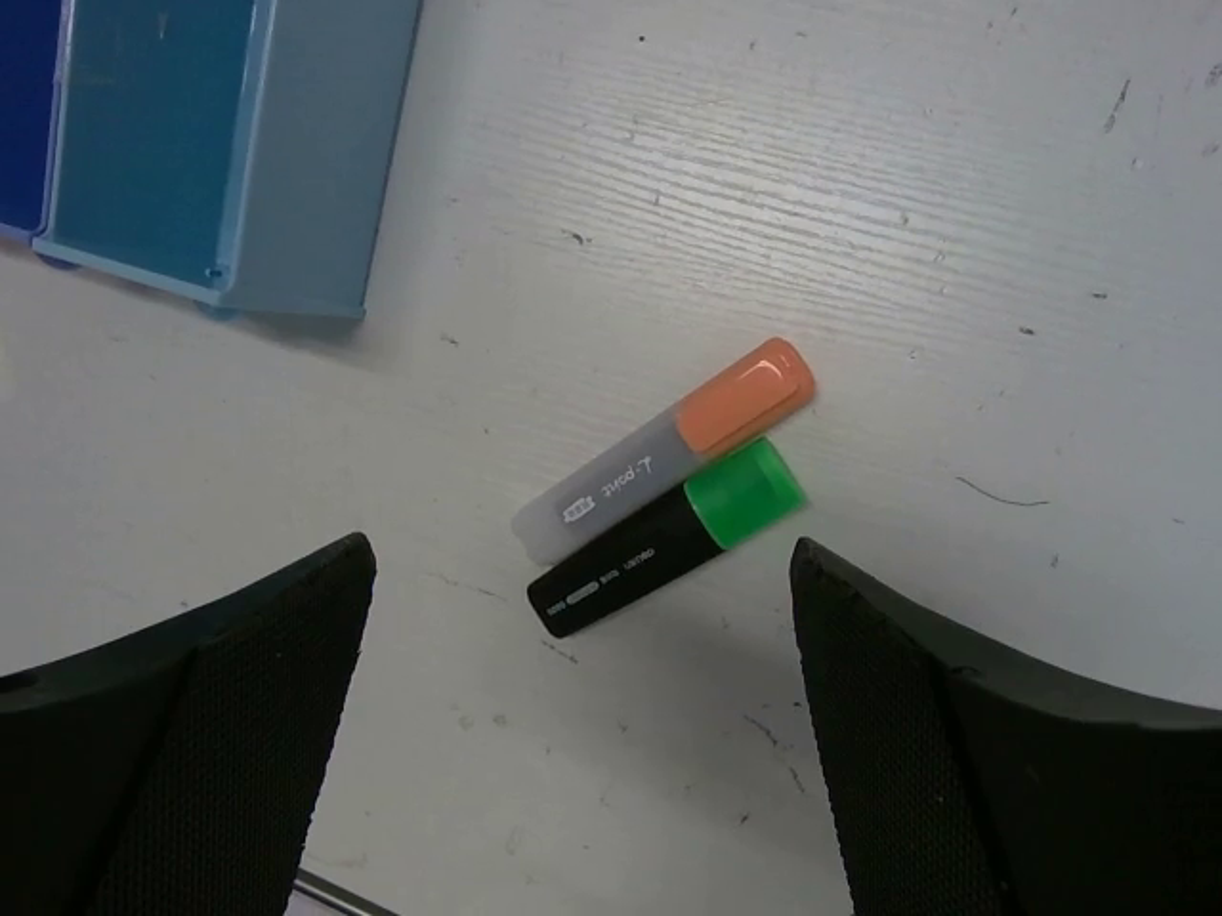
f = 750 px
Please work out how wide the orange-capped grey marker is. 2.3 cm
real length of the orange-capped grey marker? 11.8 cm
Could you estimate how far the blue bin seen at (35, 84) is from the camera? 23.7 cm
What distance is the teal bin seen at (226, 134) from the camera at? 28.4 cm
